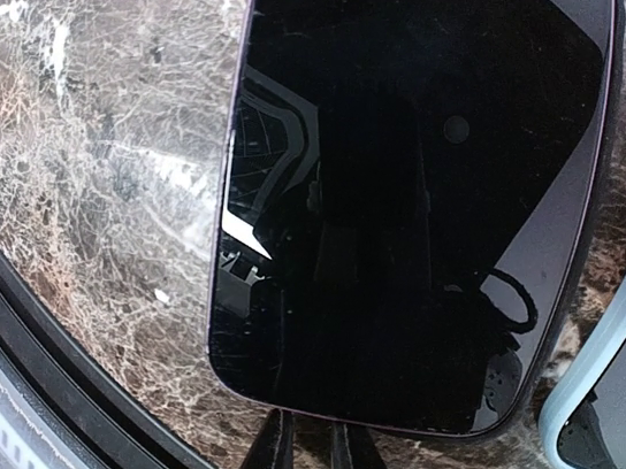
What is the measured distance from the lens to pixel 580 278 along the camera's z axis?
0.251 feet

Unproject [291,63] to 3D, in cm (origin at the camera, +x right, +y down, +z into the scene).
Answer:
(-0.4, -3.4, 7.3)

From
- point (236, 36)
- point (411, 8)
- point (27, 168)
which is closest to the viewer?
point (411, 8)

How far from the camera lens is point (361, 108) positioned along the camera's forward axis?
2.79 inches

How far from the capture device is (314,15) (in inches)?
2.75

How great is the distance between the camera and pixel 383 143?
0.233ft

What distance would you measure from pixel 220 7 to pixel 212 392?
0.106 m

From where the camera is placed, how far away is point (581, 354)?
75mm

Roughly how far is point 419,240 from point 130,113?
8.4 centimetres

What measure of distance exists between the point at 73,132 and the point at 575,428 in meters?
0.162

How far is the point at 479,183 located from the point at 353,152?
0.024m

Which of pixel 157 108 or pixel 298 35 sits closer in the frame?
pixel 298 35

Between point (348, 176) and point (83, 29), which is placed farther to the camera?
point (83, 29)

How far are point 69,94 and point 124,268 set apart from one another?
0.059m

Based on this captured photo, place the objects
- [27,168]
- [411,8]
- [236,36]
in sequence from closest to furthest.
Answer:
[411,8]
[236,36]
[27,168]

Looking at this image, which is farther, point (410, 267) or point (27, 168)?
point (27, 168)

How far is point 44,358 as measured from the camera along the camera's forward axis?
124 mm

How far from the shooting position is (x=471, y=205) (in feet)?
0.228

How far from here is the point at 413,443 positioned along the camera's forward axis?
92 millimetres

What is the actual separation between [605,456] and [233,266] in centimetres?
10.5

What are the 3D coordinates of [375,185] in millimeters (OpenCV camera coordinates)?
(12, -9, 73)

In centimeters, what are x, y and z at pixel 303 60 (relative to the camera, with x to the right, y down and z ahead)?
(-0.2, -3.4, 7.2)

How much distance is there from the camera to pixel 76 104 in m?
0.104
